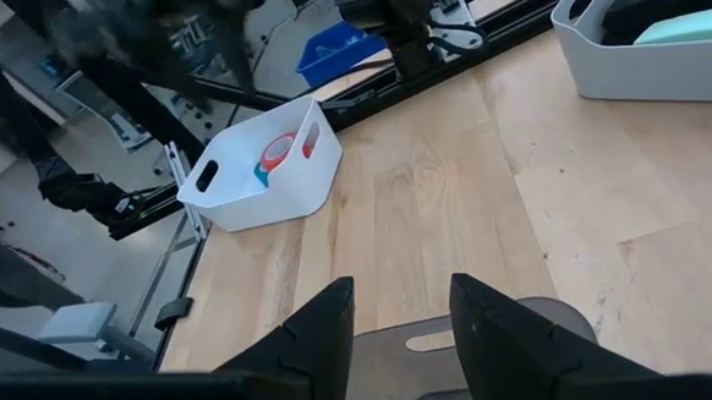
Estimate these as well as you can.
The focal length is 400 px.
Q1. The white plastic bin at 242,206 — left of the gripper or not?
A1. yes

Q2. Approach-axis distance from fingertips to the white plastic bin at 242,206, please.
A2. 36.3 centimetres

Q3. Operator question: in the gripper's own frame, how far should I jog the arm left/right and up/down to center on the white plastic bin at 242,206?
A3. left by 15.7 centimetres, down by 9.4 centimetres

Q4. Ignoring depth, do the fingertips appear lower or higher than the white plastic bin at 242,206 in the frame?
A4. lower

